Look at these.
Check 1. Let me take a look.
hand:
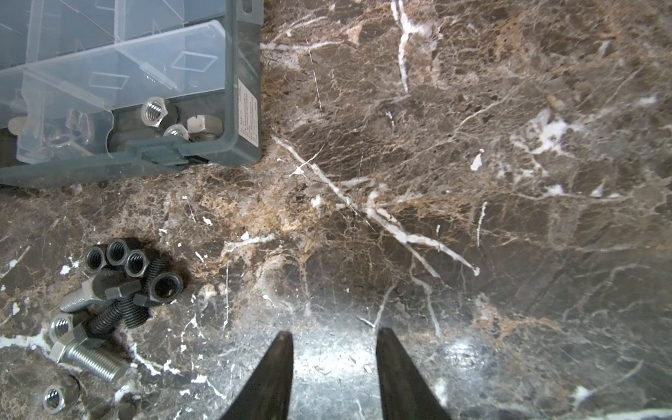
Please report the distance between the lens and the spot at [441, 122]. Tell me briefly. Approximately 16.6 cm.
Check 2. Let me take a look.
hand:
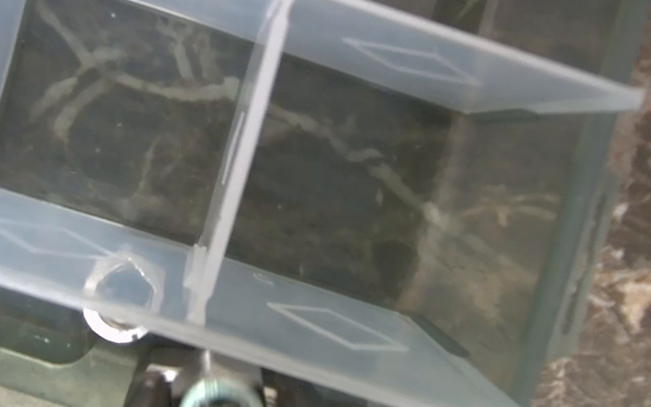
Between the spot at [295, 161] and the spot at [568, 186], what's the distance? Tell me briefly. Around 6.9 cm, point to point.
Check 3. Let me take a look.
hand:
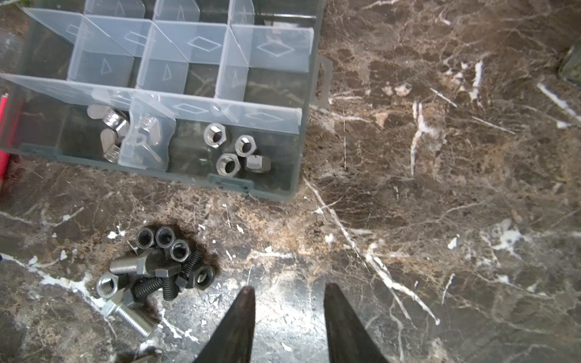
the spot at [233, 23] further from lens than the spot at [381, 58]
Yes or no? no
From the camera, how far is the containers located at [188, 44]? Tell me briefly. Approximately 20.6 cm.
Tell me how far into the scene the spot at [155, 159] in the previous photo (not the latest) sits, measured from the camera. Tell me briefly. It's 12.4 cm away.
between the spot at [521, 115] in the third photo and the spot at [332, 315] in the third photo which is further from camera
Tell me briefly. The spot at [521, 115] in the third photo is further.
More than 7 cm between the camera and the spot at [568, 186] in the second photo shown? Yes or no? yes
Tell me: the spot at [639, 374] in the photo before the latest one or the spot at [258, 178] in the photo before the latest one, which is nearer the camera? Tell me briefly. Going with the spot at [258, 178] in the photo before the latest one.
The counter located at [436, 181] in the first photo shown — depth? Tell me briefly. 16.3 cm.
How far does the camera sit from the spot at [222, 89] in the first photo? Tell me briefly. It's about 19.6 cm away.
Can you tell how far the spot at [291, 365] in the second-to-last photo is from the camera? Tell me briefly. Roughly 8.2 cm.
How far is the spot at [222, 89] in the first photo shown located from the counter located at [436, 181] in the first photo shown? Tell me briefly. 18.3 cm
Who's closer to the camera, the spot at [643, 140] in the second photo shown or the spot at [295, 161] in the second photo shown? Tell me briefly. Going with the spot at [295, 161] in the second photo shown.
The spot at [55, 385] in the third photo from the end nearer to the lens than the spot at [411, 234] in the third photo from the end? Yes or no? no
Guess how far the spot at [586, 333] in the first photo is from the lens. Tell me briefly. Somewhere near 14.0 cm.
